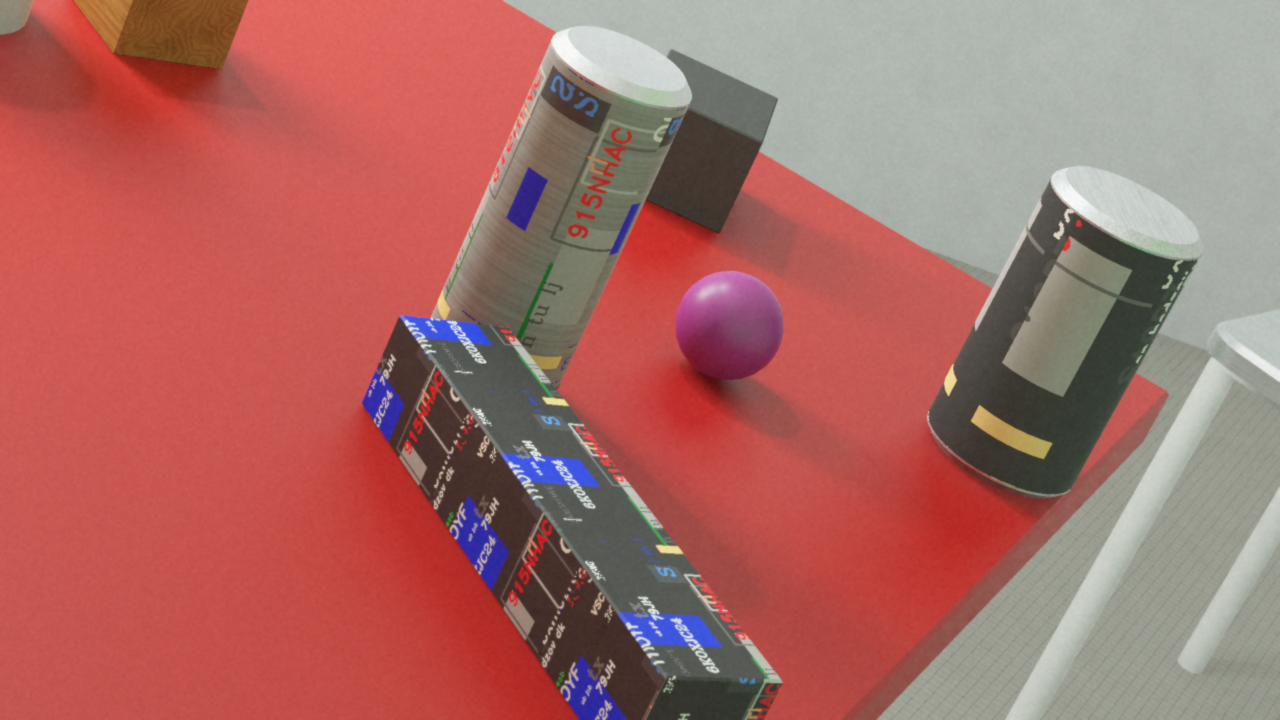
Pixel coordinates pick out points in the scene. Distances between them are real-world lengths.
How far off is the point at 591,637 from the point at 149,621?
13.6cm

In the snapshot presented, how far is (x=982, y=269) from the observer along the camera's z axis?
12.647ft

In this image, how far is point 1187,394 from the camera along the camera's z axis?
3766mm

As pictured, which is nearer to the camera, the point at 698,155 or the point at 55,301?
the point at 55,301

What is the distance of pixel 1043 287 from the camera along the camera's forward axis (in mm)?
1148

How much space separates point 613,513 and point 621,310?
9.71 inches

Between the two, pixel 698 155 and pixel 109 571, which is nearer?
pixel 109 571

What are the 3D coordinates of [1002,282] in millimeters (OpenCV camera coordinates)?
(144, -31, 1169)

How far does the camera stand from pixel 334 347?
3.445 ft

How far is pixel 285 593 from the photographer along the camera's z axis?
2.941 ft

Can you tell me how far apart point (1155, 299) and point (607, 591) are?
13.29 inches

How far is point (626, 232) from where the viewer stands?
1042 millimetres

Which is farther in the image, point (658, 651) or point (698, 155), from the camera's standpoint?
point (698, 155)

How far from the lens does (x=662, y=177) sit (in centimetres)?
128.7

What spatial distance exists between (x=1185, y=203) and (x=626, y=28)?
2.547 ft

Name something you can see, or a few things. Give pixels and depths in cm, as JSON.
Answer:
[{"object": "can", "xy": [1063, 332], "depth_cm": 114.7}]

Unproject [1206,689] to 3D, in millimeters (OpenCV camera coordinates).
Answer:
(587, 341, 3047)

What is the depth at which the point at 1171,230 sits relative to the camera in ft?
3.771
